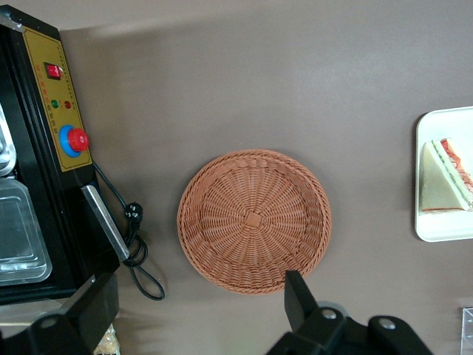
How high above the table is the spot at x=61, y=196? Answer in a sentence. The spot at x=61, y=196 is 4.8 inches above the table.
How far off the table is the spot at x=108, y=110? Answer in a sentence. Measured up from the table, the spot at x=108, y=110 is at 0.0 inches.
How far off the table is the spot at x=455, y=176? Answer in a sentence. The spot at x=455, y=176 is 2.7 inches above the table.
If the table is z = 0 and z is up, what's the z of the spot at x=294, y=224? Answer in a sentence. Relative to the table, the height of the spot at x=294, y=224 is 0.6 inches.
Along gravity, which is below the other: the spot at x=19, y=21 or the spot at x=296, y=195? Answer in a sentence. The one that's lower is the spot at x=296, y=195.
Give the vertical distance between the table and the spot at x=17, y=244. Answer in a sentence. The spot at x=17, y=244 is 4.2 inches above the table.
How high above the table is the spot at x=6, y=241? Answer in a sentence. The spot at x=6, y=241 is 4.2 inches above the table.
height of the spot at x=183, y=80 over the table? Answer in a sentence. The spot at x=183, y=80 is 0.0 inches above the table.
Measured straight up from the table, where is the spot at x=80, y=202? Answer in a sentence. The spot at x=80, y=202 is 3.2 inches above the table.
